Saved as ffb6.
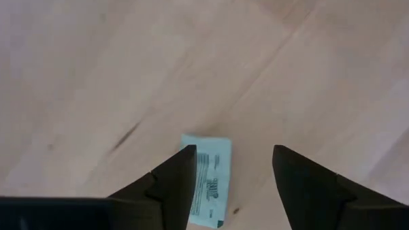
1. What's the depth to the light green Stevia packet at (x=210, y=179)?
14.6 centimetres
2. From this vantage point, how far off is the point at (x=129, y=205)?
4.2 centimetres
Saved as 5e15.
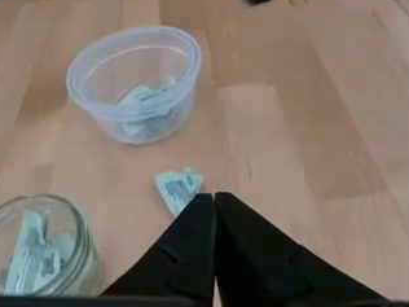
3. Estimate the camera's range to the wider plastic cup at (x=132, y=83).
36.7 centimetres
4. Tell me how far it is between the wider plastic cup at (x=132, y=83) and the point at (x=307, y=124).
15.3 centimetres
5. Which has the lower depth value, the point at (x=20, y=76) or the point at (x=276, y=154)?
the point at (x=276, y=154)
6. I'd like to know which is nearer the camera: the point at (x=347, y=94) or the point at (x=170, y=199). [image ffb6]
the point at (x=170, y=199)
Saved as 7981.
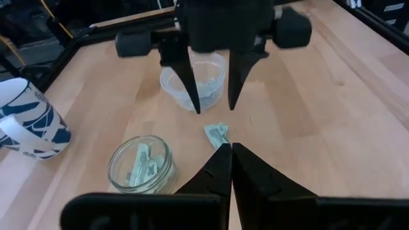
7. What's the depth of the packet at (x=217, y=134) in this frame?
28.5 centimetres
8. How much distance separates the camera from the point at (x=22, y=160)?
32.7 centimetres
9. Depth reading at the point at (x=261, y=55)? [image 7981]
20.8 centimetres
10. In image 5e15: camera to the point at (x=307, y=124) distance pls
32.4 centimetres
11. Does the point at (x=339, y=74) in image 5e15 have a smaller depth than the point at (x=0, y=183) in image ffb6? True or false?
false
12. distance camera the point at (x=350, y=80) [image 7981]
31.4 centimetres
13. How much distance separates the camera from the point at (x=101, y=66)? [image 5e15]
34.3 centimetres
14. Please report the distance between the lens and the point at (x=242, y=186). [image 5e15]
29.0 centimetres
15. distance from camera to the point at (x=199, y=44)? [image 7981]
15.1 centimetres
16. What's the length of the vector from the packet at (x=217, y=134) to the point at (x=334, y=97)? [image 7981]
17.8 centimetres
